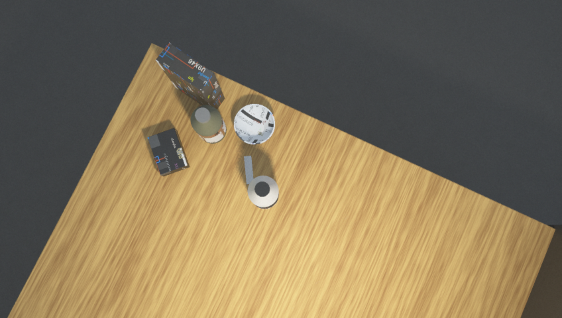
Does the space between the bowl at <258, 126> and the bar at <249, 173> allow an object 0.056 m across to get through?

no

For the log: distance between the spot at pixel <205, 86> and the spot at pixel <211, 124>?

0.089 m

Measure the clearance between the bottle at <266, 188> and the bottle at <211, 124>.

0.130 m

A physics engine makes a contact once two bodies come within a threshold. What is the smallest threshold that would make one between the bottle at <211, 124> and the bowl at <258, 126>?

0.020 m

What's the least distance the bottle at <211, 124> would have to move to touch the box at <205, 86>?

0.006 m

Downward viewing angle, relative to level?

82 deg

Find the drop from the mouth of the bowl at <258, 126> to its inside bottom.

0.035 m

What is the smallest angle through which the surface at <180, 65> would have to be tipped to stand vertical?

90 deg

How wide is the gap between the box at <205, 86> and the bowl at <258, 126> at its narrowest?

0.051 m

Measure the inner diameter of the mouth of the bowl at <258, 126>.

0.087 m

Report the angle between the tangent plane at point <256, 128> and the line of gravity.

90 deg

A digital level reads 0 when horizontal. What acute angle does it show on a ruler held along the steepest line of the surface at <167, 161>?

0 deg

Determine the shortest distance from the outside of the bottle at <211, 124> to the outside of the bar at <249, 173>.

0.064 m

